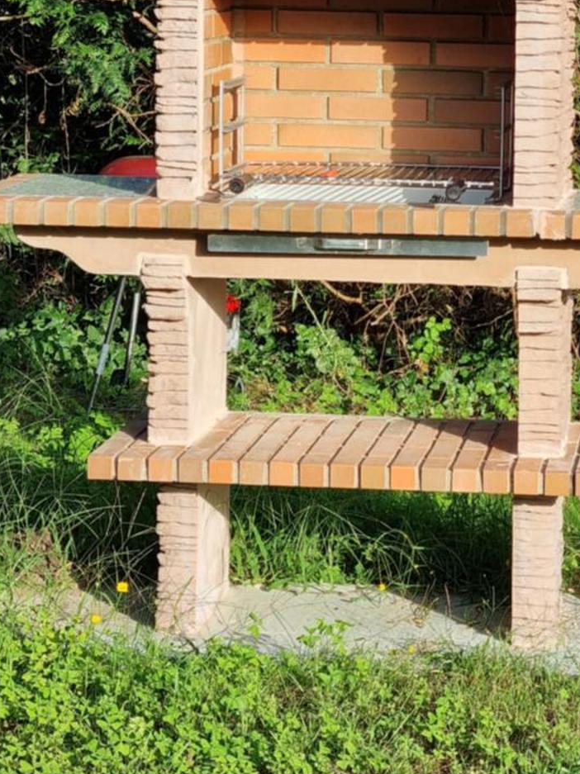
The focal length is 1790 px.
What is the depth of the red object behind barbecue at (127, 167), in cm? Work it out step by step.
Opposite edges: (99, 171), (156, 173)
Actual span ≈ 22.6 cm
Span in pixels = √((156 − 99)² + (173 − 171)²) = 57 px
Depth = focal length × actual span / span in pixels = 1790 × 22.6 / 57 = 709.7 cm
